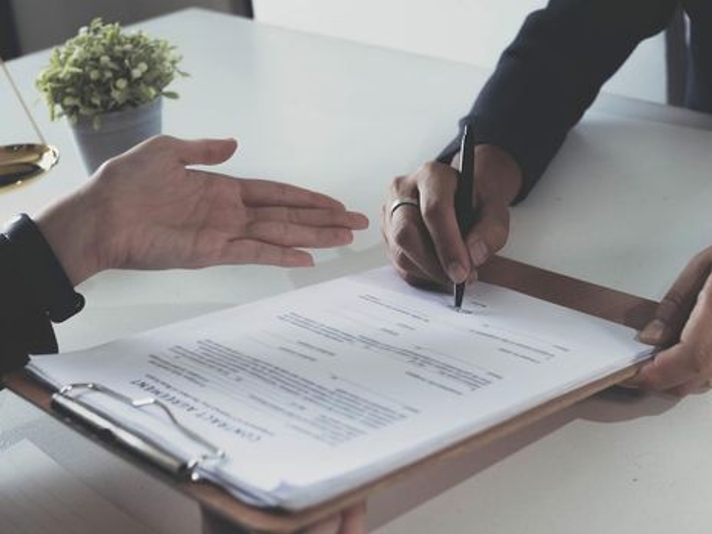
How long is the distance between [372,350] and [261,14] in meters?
1.96

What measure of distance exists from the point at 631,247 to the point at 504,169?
0.58 ft

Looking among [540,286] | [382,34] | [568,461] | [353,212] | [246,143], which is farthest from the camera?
[382,34]

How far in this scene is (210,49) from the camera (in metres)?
1.94

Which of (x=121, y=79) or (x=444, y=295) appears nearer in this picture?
(x=444, y=295)

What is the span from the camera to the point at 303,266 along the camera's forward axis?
107 cm

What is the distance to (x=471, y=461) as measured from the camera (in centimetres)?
79

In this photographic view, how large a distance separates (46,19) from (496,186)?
2.72 metres

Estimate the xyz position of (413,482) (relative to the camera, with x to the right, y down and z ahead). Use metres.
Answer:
(0.04, 0.16, 0.77)

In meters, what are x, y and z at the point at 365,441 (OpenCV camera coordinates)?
(0.01, 0.11, 0.68)

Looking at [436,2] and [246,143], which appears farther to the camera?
[436,2]

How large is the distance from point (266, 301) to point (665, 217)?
478mm

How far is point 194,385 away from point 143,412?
6cm

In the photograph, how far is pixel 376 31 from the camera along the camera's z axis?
7.53 ft

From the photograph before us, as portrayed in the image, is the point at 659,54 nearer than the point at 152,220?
No

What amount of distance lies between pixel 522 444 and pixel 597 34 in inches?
29.4

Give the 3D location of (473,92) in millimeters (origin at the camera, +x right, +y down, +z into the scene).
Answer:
(177, -263, 1597)

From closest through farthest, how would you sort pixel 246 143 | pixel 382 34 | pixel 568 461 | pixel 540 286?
pixel 568 461
pixel 540 286
pixel 246 143
pixel 382 34

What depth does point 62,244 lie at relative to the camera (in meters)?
0.99

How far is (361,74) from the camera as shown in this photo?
172 centimetres

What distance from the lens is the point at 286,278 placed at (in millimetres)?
1087

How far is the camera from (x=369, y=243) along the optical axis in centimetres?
114

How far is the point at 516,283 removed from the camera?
0.97 metres
